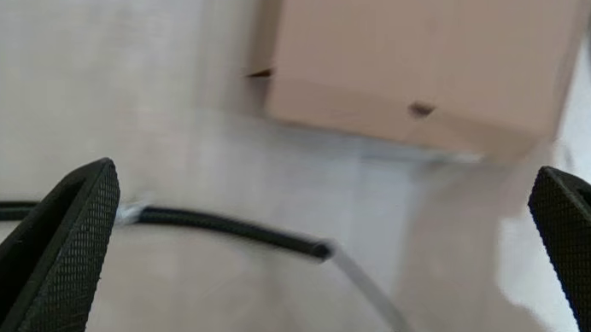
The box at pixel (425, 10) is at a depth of 55.1 centimetres.
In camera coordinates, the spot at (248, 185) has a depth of 66.0 centimetres.
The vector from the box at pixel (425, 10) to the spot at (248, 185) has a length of 27.5 centimetres.
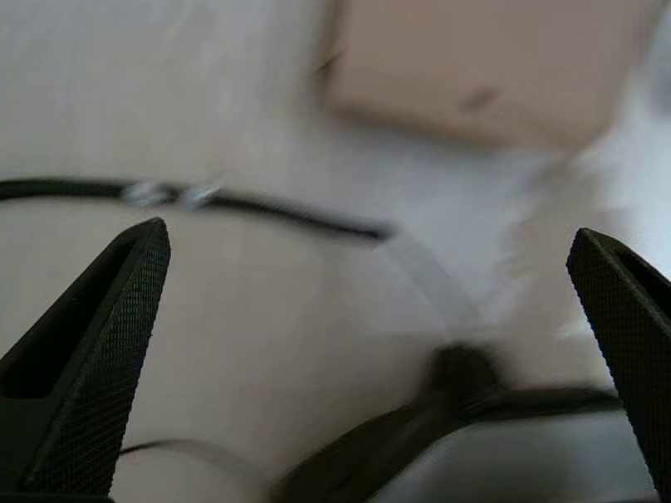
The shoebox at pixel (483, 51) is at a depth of 56.5 centimetres.
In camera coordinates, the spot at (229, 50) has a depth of 64.3 centimetres.
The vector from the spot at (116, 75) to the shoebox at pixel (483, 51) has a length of 41.1 centimetres.
